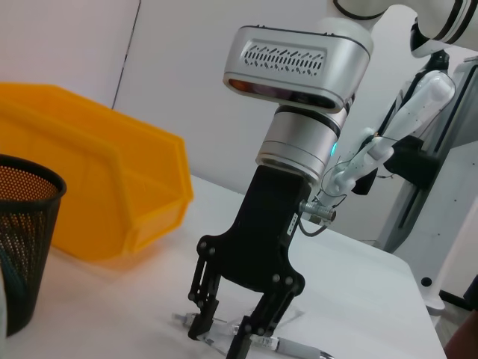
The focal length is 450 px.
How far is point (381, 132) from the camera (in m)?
1.991
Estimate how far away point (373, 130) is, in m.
2.098
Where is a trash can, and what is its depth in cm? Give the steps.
Location: (32, 190)
Opposite edges: (33, 162), (33, 313)
Size in pixels = 313 - 162 = 151 px
Physical size ≈ 11.1 cm
Depth = focal length · physical size / size in pixels = 450 · 11.1 / 151 = 33.1 cm
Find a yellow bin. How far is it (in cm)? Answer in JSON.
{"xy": [133, 173], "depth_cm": 53.2}
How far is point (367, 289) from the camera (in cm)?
60.1
